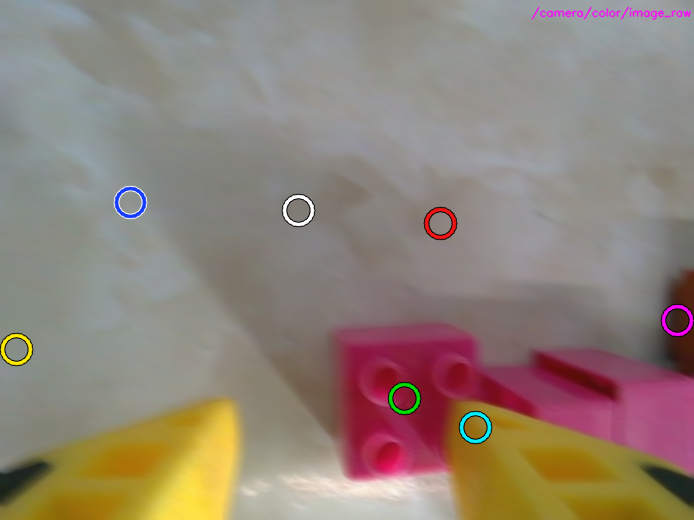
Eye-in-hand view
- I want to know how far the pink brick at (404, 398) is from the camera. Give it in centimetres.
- Roughly 9 cm.
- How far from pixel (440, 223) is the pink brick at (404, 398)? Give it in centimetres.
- Around 5 cm.
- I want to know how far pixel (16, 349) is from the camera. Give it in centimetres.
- Around 10 cm.
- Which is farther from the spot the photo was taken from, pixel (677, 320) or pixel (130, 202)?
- I think pixel (677, 320).
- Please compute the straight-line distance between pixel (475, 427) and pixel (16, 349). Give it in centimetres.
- Roughly 11 cm in a straight line.
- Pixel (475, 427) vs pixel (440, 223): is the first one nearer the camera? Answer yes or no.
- Yes.
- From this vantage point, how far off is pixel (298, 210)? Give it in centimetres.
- The camera is 11 cm from pixel (298, 210).
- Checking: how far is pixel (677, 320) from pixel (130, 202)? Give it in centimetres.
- Close to 16 cm.
